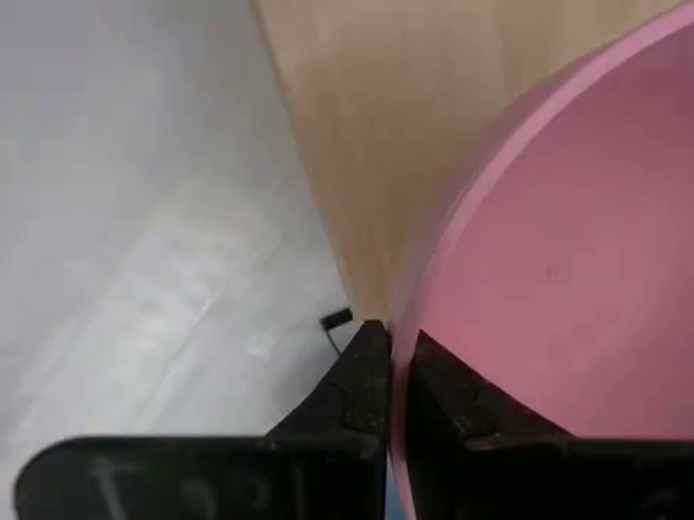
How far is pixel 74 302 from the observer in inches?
11.39

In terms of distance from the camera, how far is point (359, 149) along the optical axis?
6.67 inches

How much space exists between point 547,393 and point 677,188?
0.237ft

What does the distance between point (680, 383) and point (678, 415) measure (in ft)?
0.034

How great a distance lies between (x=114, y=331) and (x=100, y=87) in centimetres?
15.1

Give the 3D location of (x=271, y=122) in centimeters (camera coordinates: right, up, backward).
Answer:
(-5.0, 9.0, -30.4)

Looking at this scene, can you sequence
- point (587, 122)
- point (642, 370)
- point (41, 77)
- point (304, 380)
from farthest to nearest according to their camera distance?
1. point (304, 380)
2. point (41, 77)
3. point (642, 370)
4. point (587, 122)

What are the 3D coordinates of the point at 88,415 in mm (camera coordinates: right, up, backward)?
(-174, -105, -309)

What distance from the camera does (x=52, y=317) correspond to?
0.287 metres

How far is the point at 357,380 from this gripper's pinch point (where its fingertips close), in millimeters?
36

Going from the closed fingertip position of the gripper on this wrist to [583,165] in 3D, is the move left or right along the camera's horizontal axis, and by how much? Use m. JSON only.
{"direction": "right", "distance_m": 0.054}

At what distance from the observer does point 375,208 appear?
0.183m

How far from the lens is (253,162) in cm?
30.7

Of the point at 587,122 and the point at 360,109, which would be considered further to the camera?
the point at 360,109

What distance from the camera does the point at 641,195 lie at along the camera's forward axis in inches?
5.37

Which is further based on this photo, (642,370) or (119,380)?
(119,380)

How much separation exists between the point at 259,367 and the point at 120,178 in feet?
0.531

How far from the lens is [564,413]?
0.147 metres

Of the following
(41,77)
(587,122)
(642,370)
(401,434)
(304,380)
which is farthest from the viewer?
(304,380)

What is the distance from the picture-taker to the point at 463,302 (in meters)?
0.126

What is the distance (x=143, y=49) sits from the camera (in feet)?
0.882

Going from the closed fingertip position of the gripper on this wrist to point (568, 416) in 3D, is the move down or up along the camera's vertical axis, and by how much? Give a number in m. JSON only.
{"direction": "down", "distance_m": 0.031}

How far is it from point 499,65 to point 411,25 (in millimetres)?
43

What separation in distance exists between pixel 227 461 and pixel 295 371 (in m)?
0.332

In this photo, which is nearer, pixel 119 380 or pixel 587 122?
pixel 587 122

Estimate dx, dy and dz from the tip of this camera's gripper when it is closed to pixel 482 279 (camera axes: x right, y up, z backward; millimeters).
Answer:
(27, 14, -18)

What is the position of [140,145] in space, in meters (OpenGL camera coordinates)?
(-0.125, 0.070, -0.281)
